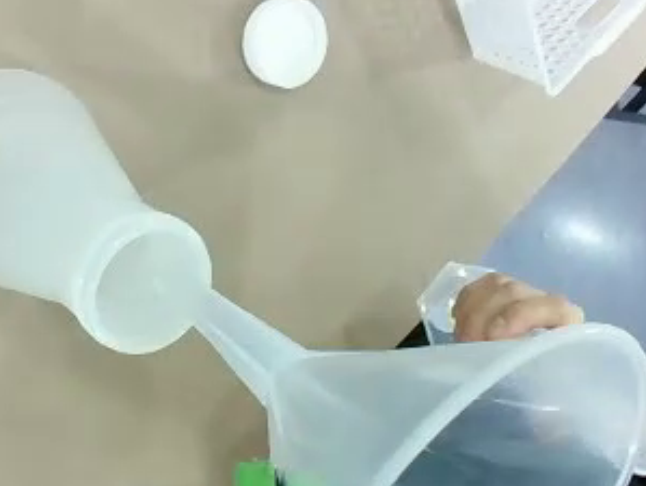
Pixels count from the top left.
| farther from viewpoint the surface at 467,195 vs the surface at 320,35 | the surface at 467,195 |
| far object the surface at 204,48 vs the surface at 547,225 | the surface at 547,225 |
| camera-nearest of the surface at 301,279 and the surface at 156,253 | the surface at 156,253 |
